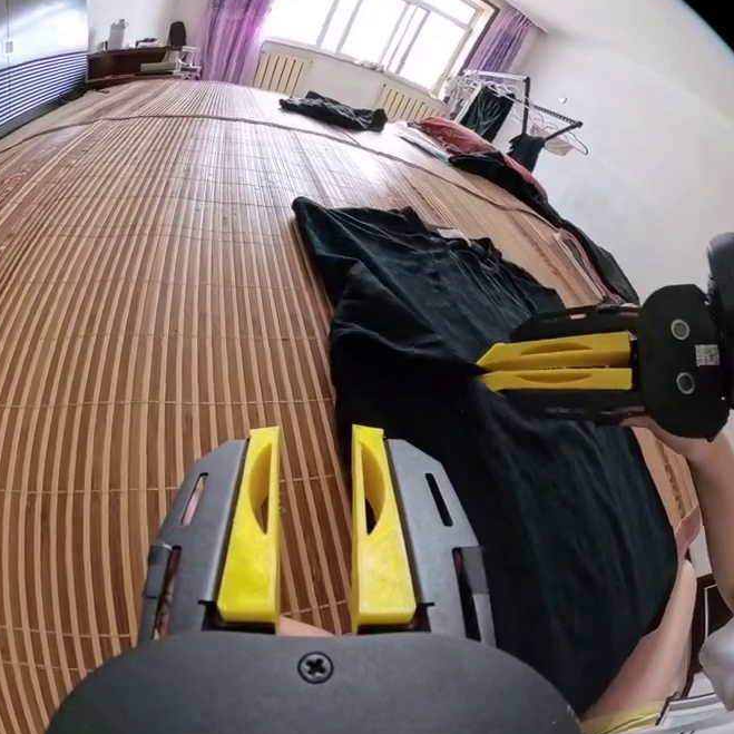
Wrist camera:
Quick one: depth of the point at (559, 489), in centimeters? approximately 35.0 cm
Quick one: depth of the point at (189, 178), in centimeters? approximately 42.0 cm
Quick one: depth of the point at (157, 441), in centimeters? approximately 18.5 cm
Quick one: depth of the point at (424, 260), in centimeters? approximately 52.8 cm
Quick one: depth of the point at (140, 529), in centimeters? approximately 14.5 cm
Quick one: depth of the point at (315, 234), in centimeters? approximately 42.7 cm
